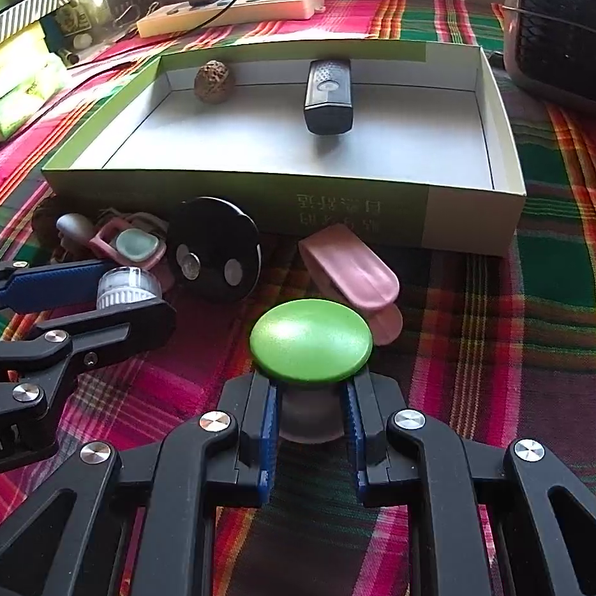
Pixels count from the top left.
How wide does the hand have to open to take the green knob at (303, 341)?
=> Approximately 3.3 centimetres.
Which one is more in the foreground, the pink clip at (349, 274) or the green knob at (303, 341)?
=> The green knob.
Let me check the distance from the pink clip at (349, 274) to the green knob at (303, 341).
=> Approximately 3.3 centimetres.
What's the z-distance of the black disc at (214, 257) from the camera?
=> Approximately 14.7 centimetres.
